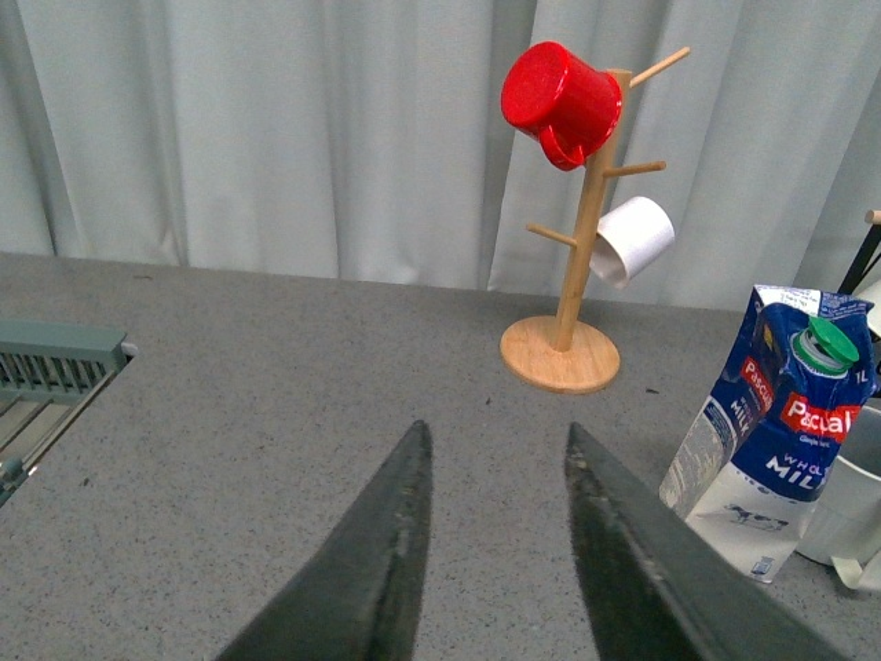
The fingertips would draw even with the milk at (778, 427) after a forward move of 6.4 inches.
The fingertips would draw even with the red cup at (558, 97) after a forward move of 13.9 inches.
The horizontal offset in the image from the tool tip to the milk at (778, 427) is 7.1 inches to the right.
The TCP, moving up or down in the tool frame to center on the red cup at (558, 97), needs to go 0.8 inches up.
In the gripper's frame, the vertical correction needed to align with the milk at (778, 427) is 5.1 inches down.
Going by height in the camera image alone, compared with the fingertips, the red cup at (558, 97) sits higher.
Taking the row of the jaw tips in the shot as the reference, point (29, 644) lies below it.
